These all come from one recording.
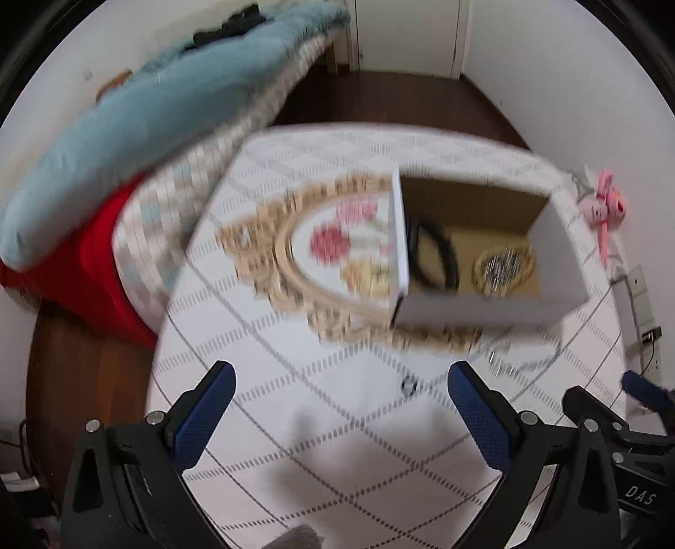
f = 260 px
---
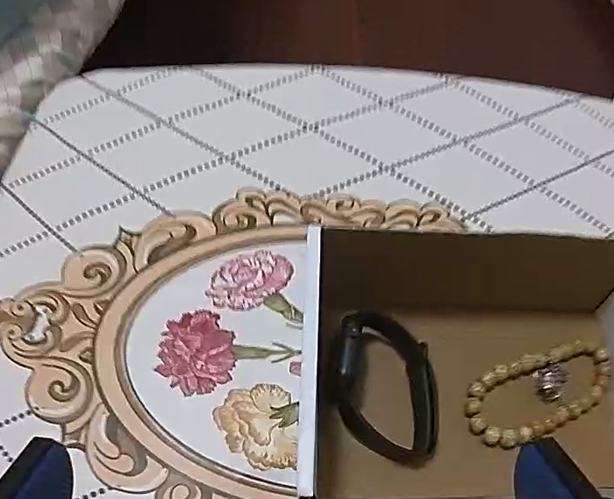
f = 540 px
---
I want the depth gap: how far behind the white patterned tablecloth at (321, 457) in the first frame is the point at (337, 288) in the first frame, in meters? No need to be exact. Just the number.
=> 0.06
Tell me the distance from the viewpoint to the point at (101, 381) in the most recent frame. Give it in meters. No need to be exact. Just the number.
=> 0.27
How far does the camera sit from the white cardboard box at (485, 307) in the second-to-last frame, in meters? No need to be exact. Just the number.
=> 0.17
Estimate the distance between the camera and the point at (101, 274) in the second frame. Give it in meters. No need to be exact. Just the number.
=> 0.31
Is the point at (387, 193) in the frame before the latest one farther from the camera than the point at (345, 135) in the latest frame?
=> no
